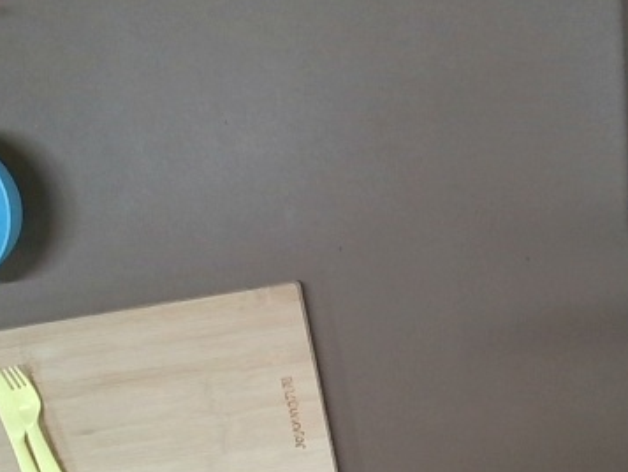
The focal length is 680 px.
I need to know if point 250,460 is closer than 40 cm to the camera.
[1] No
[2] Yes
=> [1] No
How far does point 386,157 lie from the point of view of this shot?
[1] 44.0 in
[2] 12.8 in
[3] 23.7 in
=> [3] 23.7 in
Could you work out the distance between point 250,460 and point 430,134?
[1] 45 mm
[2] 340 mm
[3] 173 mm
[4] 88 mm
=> [2] 340 mm
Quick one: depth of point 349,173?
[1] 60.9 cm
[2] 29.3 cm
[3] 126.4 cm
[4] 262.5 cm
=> [1] 60.9 cm
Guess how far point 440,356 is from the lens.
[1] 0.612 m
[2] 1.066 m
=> [1] 0.612 m
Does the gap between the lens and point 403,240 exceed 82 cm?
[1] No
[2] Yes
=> [1] No
